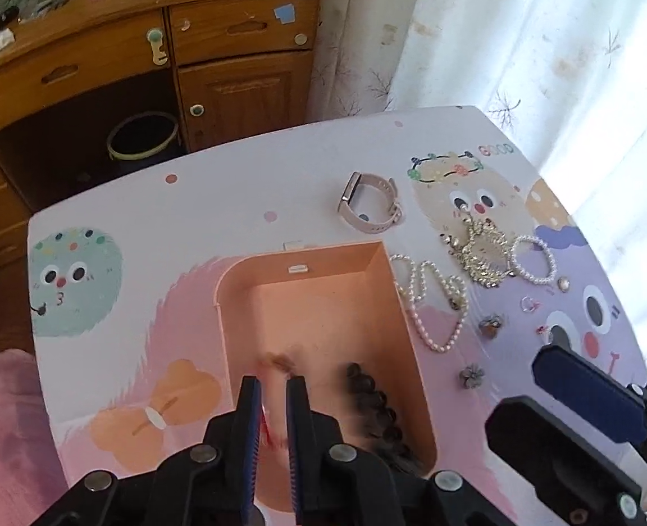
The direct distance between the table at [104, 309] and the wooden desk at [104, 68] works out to 608 mm.
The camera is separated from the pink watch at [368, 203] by 353 mm.
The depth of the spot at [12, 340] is 738 mm.
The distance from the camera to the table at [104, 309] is 252 mm.
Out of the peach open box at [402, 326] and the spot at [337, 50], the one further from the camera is the spot at [337, 50].
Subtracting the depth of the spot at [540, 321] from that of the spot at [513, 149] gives 151 mm.
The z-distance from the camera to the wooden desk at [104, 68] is 544 mm.
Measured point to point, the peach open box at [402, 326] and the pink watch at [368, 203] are 151 mm apart.
